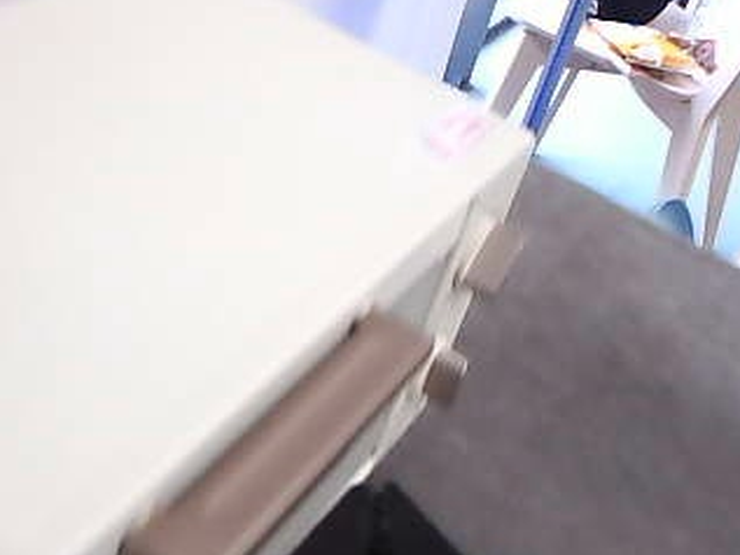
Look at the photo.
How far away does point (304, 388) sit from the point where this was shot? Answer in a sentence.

Point (304, 388) has a depth from the camera of 33 centimeters.

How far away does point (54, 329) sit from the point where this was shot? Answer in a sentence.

Point (54, 329) has a depth from the camera of 30 centimeters.

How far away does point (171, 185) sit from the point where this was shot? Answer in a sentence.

Point (171, 185) has a depth from the camera of 37 centimeters.

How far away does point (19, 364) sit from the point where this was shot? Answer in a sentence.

Point (19, 364) has a depth from the camera of 29 centimeters.

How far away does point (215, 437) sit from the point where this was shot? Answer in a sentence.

Point (215, 437) has a depth from the camera of 30 centimeters.

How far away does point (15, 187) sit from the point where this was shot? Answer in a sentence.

Point (15, 187) has a depth from the camera of 35 centimeters.

